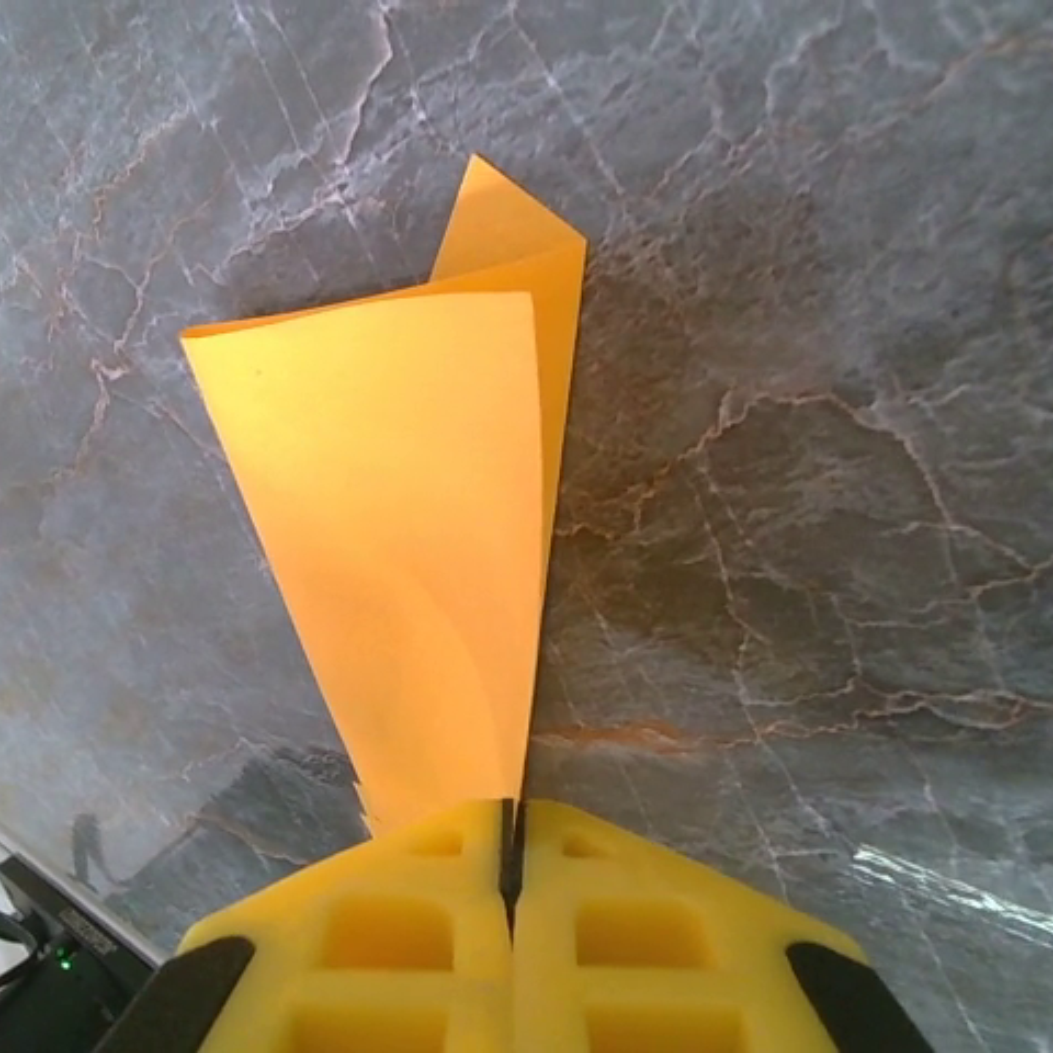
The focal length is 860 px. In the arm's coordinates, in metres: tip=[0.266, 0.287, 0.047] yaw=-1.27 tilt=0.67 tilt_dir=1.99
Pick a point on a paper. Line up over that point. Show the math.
Paper: pixel (413, 527)
Spot straight below the gripper: (665, 693)
Offset right in the picture ≈ -0.041 m
Offset up in the picture ≈ 0.012 m
Picture right, in the arm's axes = (cos(yaw), sin(yaw)) = (cos(-1.27), sin(-1.27)) = (0.296, -0.955)
Picture up, in the arm's axes = (-sin(yaw), cos(yaw)) = (0.955, 0.296)
Move = offset right · picture right + offset up · picture up = -0.041 · (0.296, -0.955) + 0.012 · (0.955, 0.296) = (-0.001, 0.043) m
Goal = tip + move = (0.266, 0.287) + (-0.001, 0.043) = (0.265, 0.330) m
Distance to move = √((-0.001)² + 0.043²) = 0.043 m
Lined up already (within 0.02 m)? 0.043 ≥ 0.02, so no
